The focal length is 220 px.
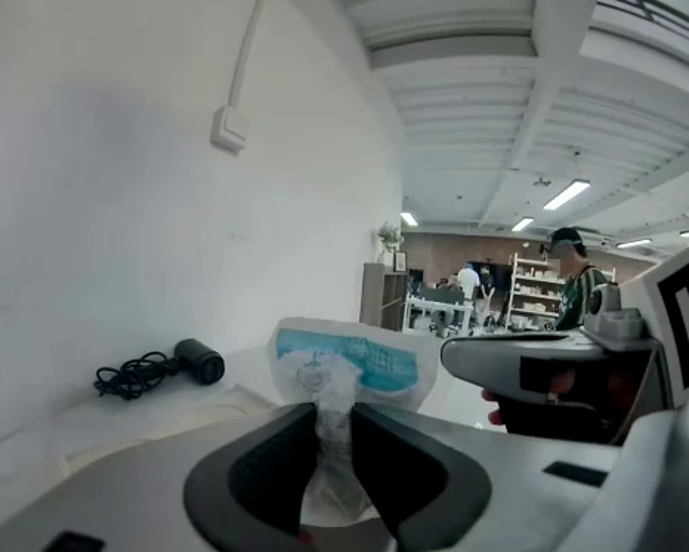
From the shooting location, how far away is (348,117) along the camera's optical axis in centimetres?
105.1

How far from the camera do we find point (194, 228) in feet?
1.452

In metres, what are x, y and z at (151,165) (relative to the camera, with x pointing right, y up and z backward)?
(-0.375, 0.230, -0.336)

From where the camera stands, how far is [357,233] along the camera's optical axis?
125.6 cm

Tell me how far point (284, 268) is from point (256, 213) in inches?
8.21

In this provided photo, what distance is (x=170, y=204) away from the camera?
1.268ft

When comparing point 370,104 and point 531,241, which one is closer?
point 370,104

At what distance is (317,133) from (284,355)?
94.7 centimetres

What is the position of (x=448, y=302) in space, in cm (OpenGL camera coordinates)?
(186.8, -45.4, -380.0)

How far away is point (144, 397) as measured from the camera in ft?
0.948

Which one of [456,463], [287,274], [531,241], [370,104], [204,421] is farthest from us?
[531,241]

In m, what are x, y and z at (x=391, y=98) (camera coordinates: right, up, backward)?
(0.438, 1.641, -1.786)

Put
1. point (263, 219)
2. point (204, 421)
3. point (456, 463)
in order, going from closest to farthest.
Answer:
point (456, 463), point (204, 421), point (263, 219)

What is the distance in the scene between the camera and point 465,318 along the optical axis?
150.98 inches

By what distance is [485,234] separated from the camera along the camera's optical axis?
4.889m

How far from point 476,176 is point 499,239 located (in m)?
2.390

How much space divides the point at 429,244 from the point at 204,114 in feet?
17.557

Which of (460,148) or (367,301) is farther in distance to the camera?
(460,148)

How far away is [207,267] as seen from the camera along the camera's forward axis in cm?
48.1

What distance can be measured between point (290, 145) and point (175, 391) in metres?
0.775

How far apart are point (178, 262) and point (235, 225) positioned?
183mm

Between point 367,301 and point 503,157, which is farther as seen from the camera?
point 503,157

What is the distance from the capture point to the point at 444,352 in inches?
5.94
